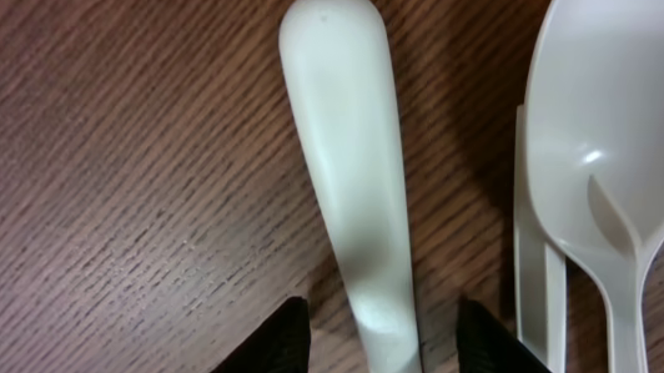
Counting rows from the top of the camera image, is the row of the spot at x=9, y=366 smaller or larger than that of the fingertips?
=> larger
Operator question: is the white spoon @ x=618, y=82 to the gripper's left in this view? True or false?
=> false
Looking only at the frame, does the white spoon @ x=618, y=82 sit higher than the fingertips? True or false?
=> true
